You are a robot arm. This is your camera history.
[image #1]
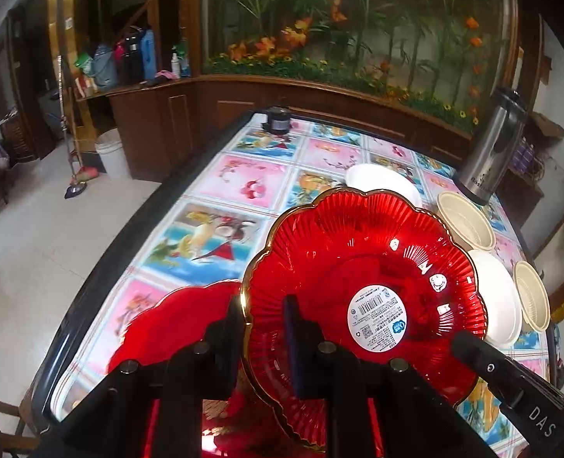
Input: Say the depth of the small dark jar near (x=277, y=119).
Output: 51 cm
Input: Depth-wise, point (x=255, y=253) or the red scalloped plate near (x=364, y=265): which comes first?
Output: the red scalloped plate near (x=364, y=265)
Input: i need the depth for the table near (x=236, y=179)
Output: 40 cm
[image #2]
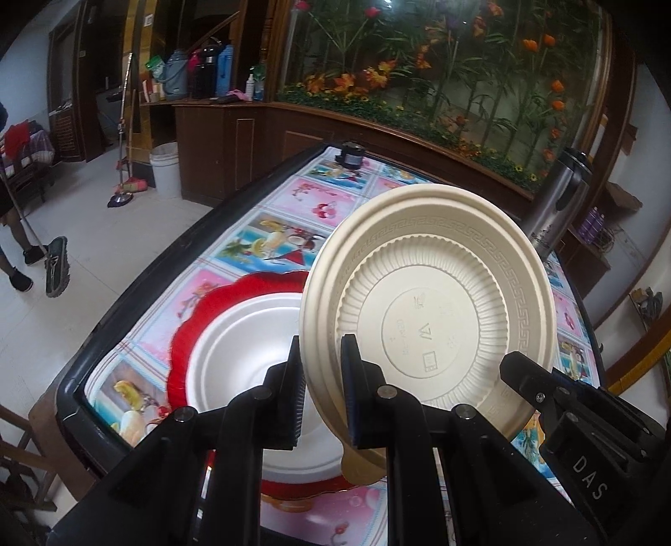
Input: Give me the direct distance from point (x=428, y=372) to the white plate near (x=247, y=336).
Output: 14 cm
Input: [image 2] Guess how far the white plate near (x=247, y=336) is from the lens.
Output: 20 cm
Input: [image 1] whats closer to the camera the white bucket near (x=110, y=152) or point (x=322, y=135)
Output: point (x=322, y=135)
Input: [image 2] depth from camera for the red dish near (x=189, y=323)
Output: 19 cm
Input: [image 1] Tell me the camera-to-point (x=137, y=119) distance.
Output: 120 cm
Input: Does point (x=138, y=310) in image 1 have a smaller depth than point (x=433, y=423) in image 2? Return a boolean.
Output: false
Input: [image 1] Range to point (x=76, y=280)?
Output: 95 cm
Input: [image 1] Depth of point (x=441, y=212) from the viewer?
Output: 33 cm
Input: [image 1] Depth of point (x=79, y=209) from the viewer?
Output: 131 cm
